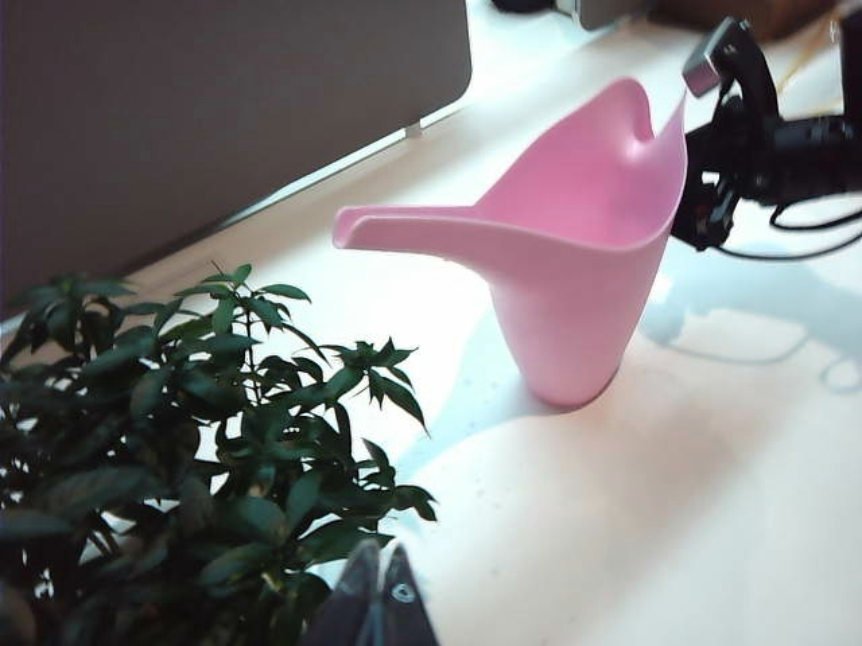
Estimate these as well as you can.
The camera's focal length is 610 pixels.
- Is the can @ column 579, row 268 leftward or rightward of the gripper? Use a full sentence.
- Horizontally, the can @ column 579, row 268 is offset from the gripper to the right.
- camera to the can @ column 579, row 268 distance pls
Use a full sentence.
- Looking through the camera, the can @ column 579, row 268 is about 38cm away.
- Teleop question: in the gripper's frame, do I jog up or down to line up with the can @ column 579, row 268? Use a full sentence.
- In the end effector's frame, pointing straight at the can @ column 579, row 268 requires the gripper to move down.
